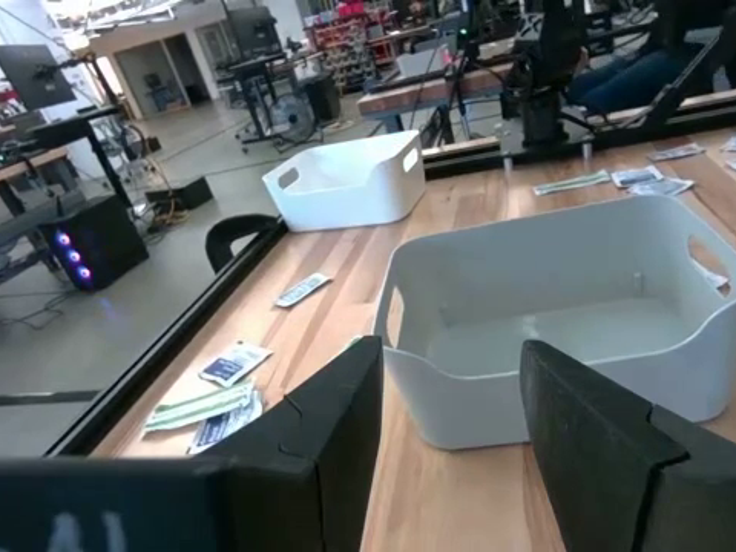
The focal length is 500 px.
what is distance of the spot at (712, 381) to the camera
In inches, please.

9.1 inches

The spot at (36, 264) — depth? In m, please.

3.876 meters

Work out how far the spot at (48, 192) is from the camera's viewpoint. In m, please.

3.212 meters

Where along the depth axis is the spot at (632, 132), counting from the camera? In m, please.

0.644 meters

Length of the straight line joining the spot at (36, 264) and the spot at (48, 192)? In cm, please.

92.7 centimeters

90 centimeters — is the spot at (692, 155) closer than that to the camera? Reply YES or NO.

YES

